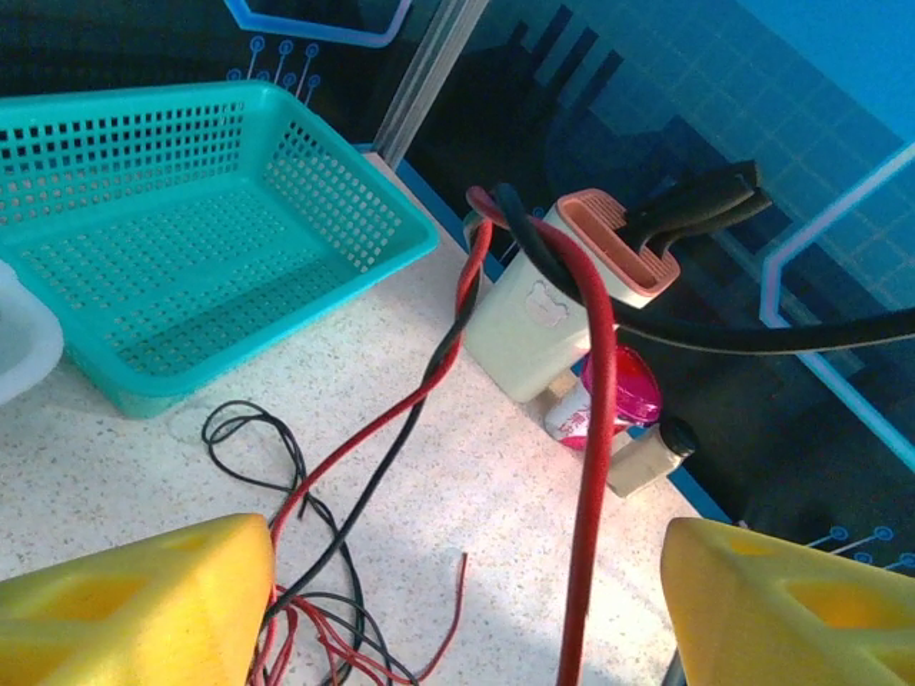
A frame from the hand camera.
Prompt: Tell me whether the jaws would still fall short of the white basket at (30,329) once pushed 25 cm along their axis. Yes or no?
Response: No

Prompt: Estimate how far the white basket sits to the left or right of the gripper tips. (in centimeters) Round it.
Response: Left: 24 cm

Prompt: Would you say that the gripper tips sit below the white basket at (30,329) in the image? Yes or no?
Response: Yes

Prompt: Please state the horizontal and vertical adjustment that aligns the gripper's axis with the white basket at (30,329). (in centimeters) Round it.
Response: Left: 24 cm, then down: 6 cm

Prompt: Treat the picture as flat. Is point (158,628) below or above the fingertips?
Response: Below

